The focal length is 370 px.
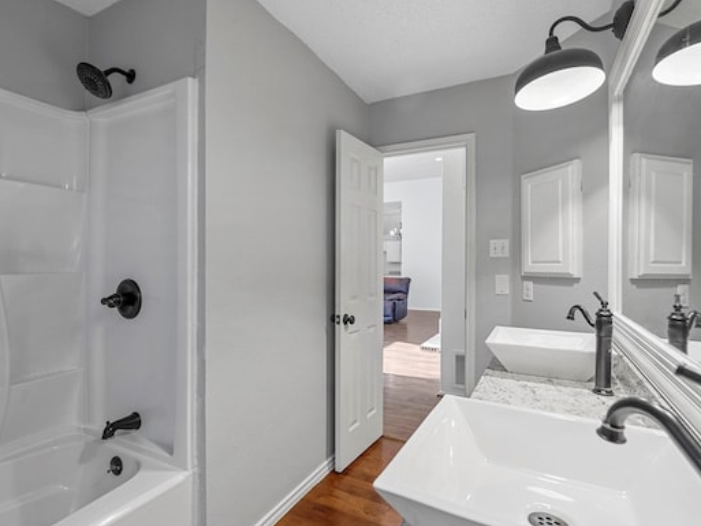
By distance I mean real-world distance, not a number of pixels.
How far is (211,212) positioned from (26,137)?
980mm

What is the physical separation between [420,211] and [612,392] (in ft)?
24.0

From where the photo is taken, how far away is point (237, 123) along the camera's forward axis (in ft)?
5.26

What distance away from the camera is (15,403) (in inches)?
60.5

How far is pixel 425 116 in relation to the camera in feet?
8.84

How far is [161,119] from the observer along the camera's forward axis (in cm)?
157

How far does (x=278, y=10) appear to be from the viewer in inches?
70.1

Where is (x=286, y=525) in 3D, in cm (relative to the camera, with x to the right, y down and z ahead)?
(-33, 131, 185)

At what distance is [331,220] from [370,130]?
98cm

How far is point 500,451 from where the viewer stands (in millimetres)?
1070

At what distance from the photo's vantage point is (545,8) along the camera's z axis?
1.84 meters

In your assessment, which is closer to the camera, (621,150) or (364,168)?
(621,150)

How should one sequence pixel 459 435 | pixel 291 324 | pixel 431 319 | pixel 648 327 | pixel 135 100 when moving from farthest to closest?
pixel 431 319 > pixel 291 324 > pixel 135 100 > pixel 648 327 > pixel 459 435

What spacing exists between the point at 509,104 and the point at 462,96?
0.31 metres

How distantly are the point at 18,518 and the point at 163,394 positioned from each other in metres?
0.73

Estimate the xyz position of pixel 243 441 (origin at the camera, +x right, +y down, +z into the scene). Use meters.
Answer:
(-0.49, 0.81, 1.66)

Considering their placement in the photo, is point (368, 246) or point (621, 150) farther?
point (368, 246)

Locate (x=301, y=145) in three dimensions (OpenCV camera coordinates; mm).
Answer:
(-284, -668, 2068)

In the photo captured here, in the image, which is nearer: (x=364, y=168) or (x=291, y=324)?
(x=291, y=324)

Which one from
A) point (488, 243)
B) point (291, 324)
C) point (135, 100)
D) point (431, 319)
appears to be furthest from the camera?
point (431, 319)

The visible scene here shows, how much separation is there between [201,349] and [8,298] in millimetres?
892

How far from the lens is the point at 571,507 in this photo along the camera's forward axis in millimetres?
906

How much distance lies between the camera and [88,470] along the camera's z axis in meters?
1.63
